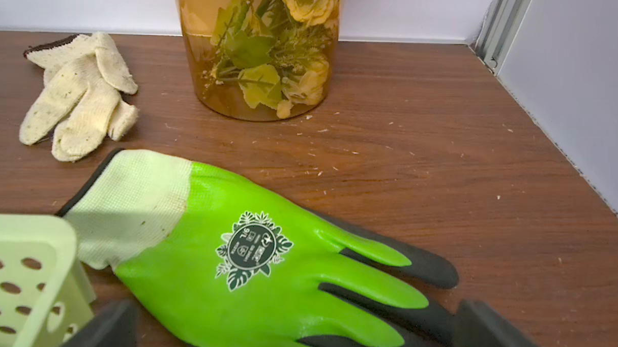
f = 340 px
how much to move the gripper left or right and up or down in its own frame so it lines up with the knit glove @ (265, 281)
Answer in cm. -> 0.8cm to the left and 6.3cm down
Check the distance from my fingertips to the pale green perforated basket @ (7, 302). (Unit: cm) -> Approximately 13.4cm
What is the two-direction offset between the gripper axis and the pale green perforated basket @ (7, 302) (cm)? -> 12.1cm to the left and 4.4cm down
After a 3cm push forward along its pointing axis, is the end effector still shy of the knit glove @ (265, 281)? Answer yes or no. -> Yes
